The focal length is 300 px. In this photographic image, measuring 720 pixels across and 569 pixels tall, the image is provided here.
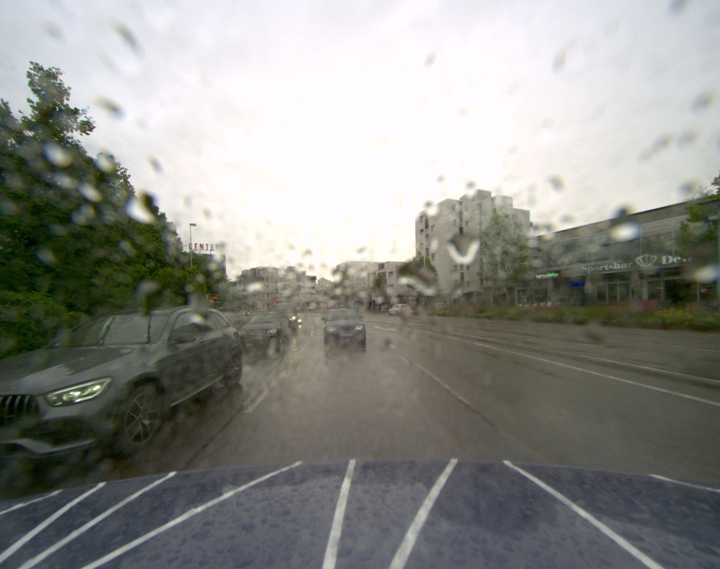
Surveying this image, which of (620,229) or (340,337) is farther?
(620,229)

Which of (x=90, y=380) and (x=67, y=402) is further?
(x=90, y=380)

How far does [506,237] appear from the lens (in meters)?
30.5

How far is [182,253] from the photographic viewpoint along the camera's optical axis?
3918 cm

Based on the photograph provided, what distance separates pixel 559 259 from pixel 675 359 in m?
26.5

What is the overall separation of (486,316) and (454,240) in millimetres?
33586

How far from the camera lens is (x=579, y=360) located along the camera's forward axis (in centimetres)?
771

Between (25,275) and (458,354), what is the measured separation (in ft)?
51.8

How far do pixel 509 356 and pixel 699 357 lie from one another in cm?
439

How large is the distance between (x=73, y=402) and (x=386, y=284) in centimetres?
6587

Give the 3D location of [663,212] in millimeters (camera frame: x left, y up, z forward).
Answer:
(-23016, 5336, 23785)

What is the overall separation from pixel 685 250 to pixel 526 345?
17139 mm

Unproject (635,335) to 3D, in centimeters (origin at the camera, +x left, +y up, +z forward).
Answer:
(-1098, -206, 1203)

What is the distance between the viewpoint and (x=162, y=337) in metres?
4.76

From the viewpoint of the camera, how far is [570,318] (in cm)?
1656

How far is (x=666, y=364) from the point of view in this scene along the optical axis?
6.93 metres

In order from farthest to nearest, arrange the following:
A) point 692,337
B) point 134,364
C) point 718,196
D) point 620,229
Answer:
point 620,229 → point 718,196 → point 692,337 → point 134,364

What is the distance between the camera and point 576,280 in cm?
3291

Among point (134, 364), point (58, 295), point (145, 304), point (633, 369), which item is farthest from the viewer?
point (58, 295)

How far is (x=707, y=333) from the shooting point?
1133 centimetres

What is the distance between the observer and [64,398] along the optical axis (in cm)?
265

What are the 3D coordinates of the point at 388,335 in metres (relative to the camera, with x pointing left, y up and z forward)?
(-1.47, -2.67, 15.42)
